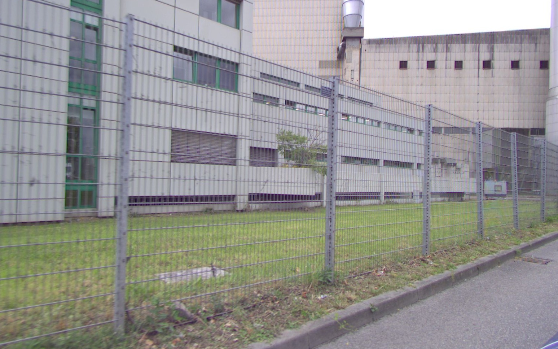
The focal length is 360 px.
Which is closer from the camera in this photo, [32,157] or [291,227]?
[291,227]

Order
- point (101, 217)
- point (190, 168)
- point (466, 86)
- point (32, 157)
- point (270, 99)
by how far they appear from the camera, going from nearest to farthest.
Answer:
point (270, 99), point (32, 157), point (101, 217), point (190, 168), point (466, 86)

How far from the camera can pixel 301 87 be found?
13.1 ft

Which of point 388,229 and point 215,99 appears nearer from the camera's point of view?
point 388,229

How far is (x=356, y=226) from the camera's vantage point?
28.0ft

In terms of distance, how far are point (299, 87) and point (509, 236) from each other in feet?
22.2

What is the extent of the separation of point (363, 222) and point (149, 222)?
8097mm

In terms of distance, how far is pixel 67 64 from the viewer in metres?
2.45

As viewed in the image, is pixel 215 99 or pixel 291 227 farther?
pixel 215 99

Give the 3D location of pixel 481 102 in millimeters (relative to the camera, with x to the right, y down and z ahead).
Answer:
(37113, -12734, 67675)

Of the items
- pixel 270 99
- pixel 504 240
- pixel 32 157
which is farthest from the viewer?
pixel 32 157

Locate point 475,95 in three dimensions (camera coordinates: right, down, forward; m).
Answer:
(36.04, -14.07, 67.81)

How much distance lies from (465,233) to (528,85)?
7359cm

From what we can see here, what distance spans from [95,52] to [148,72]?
1.29 ft

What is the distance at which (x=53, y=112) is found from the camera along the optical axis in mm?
13406

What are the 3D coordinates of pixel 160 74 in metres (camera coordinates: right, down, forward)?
(-0.95, -0.77, 2.81)

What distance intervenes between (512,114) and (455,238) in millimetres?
72253

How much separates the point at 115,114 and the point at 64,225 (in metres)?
5.39

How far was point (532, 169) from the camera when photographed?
1021 centimetres

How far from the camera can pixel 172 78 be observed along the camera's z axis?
2.94 meters

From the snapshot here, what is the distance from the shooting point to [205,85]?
3.18 meters

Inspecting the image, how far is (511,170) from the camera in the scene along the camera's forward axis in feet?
29.9

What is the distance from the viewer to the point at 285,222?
9.57 meters
